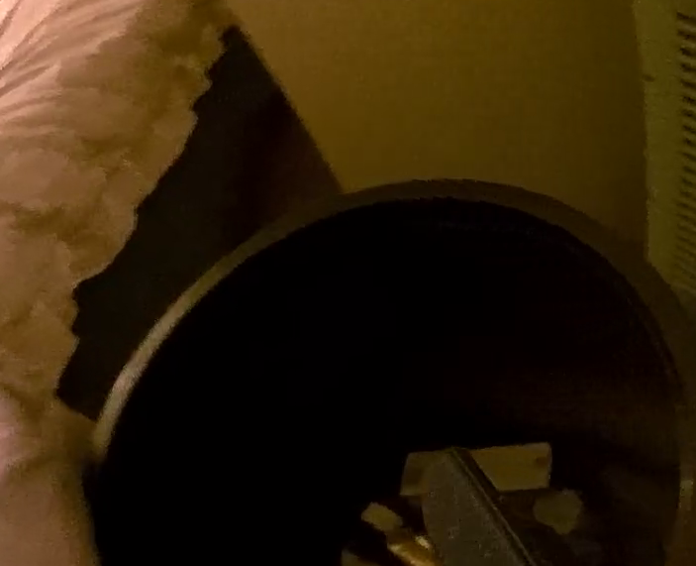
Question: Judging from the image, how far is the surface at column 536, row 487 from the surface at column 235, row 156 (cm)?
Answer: They're about 63.3 centimeters apart.

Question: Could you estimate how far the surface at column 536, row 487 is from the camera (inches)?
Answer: 16.1 inches from the camera.

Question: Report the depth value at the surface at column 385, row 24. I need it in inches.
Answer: Estimated at 17.4 inches.

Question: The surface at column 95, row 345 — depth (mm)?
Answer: I'd say 585 millimeters.

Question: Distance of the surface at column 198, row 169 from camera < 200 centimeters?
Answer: Yes

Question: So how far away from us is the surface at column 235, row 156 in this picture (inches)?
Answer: It's about 34.0 inches away.

